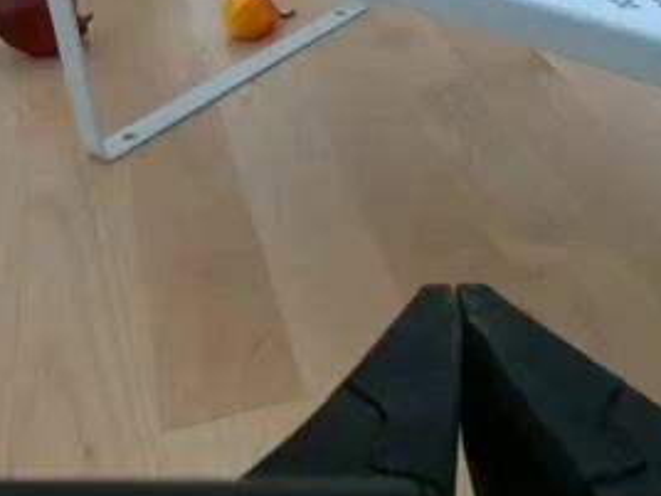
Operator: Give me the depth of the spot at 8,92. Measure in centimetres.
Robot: approximately 42.4 cm
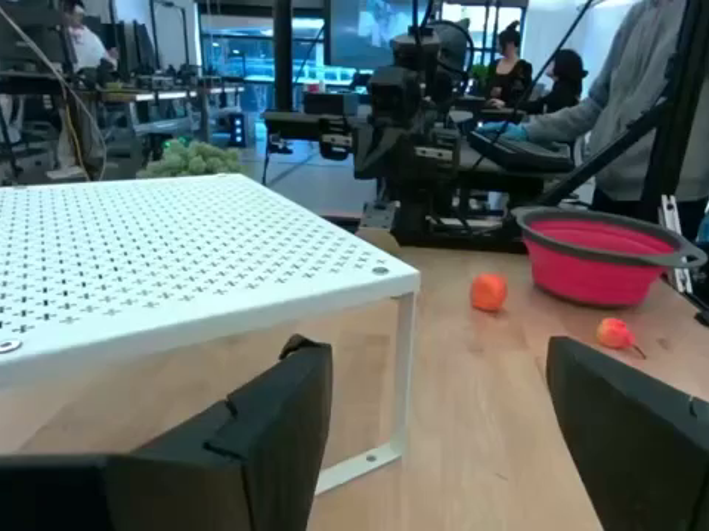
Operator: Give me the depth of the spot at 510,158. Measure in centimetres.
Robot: approximately 106.1 cm
